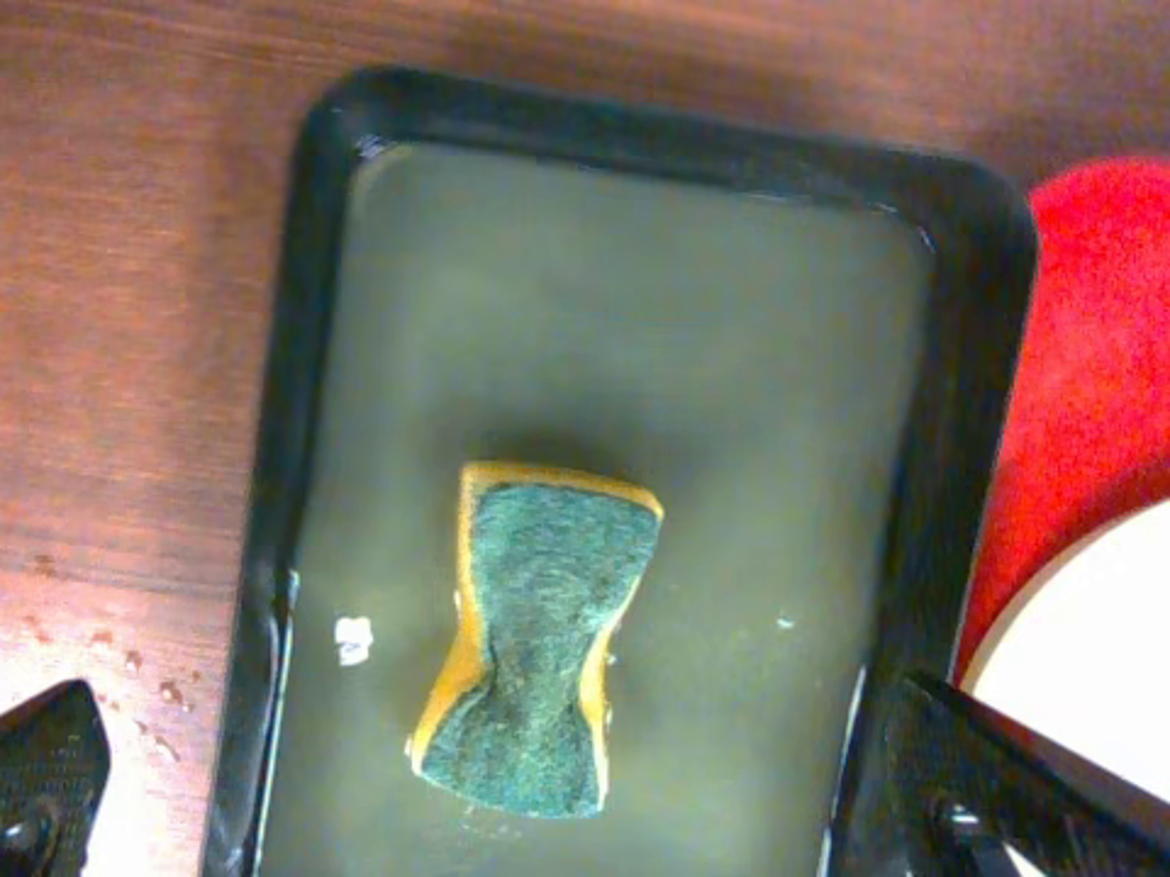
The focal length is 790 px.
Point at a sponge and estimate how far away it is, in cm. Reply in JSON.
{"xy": [559, 527], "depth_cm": 21.5}
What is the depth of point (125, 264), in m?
0.241
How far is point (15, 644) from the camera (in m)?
0.248
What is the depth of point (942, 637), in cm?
20.9
